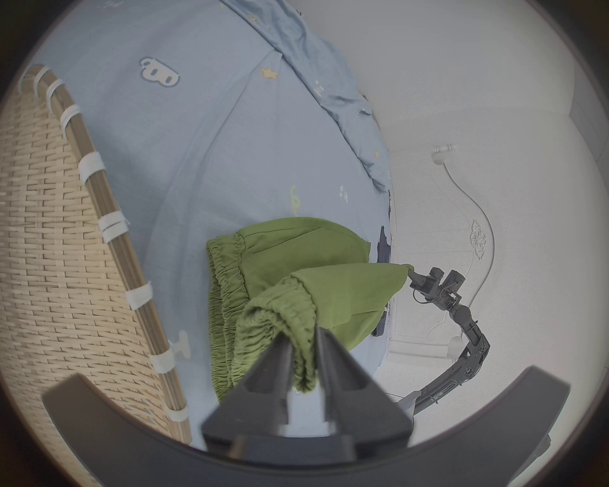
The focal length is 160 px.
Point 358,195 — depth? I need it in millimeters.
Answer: 503 mm
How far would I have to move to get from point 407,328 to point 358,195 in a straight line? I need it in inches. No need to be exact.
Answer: 33 in
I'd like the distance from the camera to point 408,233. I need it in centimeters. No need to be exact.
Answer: 94 cm
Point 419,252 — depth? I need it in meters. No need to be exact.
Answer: 0.88 m
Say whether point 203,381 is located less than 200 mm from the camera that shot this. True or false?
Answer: true
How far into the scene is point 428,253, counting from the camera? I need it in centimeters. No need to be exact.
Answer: 84 cm
